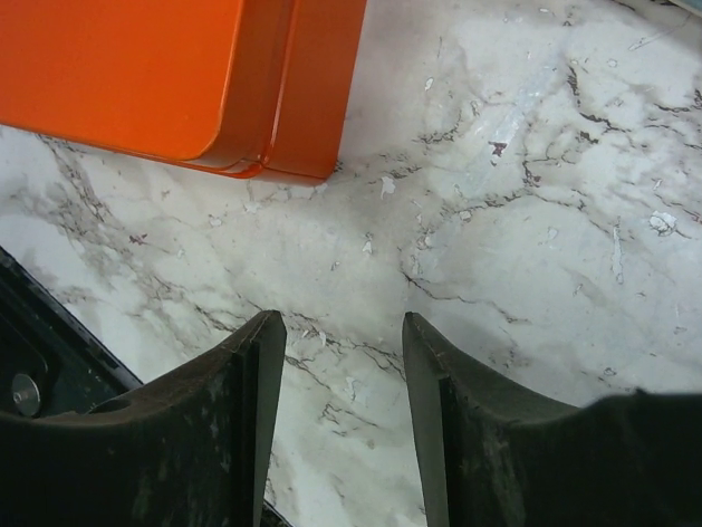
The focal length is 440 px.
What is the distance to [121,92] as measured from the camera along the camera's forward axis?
13.9 centimetres

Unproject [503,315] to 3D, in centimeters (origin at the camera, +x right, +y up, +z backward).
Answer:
(6.1, -2.1, -17.2)

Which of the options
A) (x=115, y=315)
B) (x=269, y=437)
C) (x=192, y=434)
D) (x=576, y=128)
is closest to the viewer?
(x=192, y=434)

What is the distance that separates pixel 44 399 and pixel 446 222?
0.977 ft

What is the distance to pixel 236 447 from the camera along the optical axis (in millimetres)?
95

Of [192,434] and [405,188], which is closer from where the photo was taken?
[192,434]

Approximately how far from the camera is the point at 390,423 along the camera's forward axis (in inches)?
7.78

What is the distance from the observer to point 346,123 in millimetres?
192

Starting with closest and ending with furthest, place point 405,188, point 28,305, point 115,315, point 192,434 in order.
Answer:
point 192,434, point 405,188, point 115,315, point 28,305

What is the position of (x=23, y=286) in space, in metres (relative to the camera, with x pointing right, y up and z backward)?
(-0.229, -0.016, -0.305)

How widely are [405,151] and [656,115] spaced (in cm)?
8.9

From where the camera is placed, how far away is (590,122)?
0.504ft

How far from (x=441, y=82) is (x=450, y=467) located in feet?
0.488

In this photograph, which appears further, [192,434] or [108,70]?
[108,70]

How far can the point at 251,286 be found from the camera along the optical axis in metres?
0.222

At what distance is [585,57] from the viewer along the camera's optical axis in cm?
15.2

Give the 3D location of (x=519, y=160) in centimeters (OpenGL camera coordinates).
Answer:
(6.4, 3.9, -16.4)

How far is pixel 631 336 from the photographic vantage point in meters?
0.155

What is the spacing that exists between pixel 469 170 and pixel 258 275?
0.112m

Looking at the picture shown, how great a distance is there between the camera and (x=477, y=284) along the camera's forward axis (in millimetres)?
176

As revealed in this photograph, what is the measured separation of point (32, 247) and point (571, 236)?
0.324 m

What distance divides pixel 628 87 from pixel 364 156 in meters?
0.100
